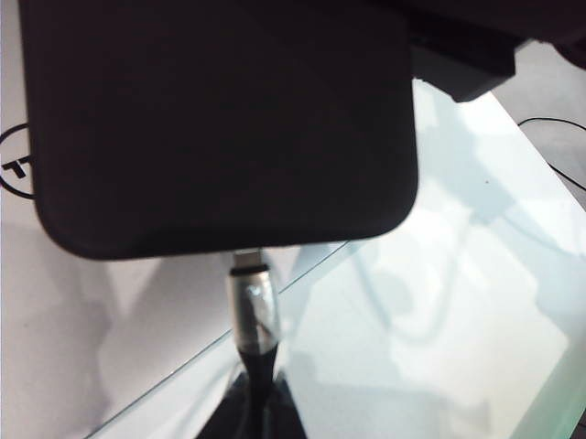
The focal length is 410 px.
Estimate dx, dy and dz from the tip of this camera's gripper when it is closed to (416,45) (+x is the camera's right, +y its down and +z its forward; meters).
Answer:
(0.041, -0.086, 0.020)

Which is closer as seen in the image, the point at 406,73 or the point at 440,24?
the point at 406,73

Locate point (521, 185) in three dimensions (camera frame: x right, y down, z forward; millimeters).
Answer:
(187, -30, 354)

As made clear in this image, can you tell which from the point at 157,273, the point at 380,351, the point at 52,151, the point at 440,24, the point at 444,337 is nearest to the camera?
the point at 52,151

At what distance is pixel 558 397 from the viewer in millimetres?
282

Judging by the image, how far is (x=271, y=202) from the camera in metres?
0.081

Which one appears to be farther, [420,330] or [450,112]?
[450,112]

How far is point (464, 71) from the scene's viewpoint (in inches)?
4.73

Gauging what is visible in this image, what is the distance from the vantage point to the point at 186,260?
7.86 inches

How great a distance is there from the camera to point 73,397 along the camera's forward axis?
162 mm

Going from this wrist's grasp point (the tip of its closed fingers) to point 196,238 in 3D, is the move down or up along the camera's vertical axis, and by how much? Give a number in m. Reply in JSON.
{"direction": "up", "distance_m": 0.035}

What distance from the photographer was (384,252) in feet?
0.885

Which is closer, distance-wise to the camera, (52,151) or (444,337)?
(52,151)

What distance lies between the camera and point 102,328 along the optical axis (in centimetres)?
17.5

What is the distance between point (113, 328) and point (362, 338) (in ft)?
0.434

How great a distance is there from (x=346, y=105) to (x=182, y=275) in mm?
138

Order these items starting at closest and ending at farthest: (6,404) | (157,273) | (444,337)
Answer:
(6,404)
(157,273)
(444,337)

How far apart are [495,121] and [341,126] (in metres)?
0.341

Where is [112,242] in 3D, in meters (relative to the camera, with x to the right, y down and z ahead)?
(-0.035, 0.004, 0.077)

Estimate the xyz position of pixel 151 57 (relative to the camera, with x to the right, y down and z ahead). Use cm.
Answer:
(-2.8, -3.0, 7.7)

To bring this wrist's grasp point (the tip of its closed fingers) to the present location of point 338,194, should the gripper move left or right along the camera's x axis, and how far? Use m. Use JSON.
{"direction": "right", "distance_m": 0.017}

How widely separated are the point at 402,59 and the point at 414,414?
0.209 m

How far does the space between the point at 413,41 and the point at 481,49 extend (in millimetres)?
19

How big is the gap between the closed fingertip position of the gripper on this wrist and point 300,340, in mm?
132

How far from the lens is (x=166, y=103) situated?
7.7cm

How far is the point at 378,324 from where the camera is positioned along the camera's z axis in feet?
0.813

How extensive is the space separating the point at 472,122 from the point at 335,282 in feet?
0.690
